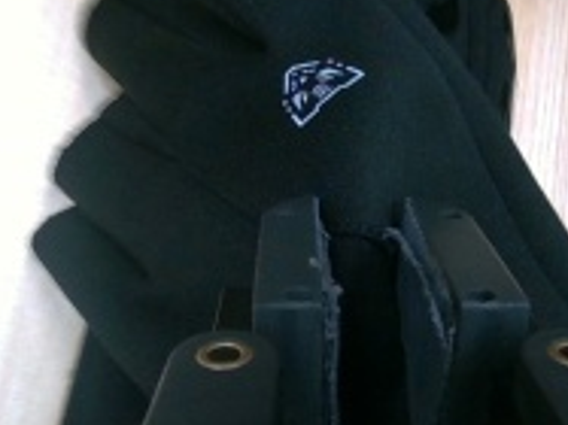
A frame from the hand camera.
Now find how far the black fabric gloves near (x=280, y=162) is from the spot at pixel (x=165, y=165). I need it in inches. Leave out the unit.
1.2
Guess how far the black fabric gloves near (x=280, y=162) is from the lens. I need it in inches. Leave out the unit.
4.2
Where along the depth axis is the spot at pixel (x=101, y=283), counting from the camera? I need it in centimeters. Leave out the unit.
12.9
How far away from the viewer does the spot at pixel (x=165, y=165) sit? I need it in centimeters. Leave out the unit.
12.6
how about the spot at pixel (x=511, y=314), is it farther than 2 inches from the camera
Yes.
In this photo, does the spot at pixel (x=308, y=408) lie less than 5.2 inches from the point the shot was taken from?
Yes.
